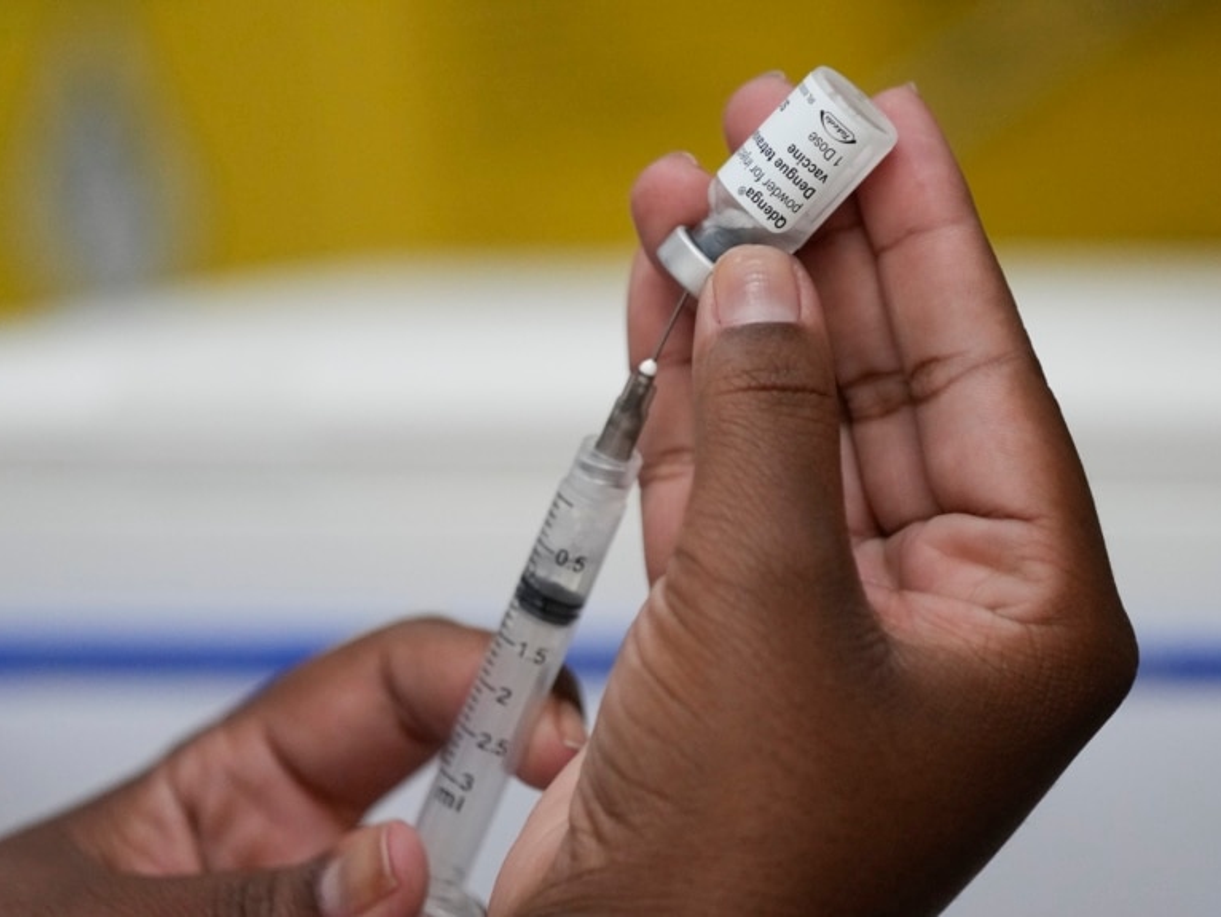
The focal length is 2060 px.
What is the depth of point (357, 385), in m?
0.383
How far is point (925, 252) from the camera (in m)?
0.284
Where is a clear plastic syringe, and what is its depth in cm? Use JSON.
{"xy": [530, 649], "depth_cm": 30.3}
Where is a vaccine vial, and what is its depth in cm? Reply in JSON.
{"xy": [786, 174], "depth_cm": 27.1}
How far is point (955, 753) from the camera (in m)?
0.256
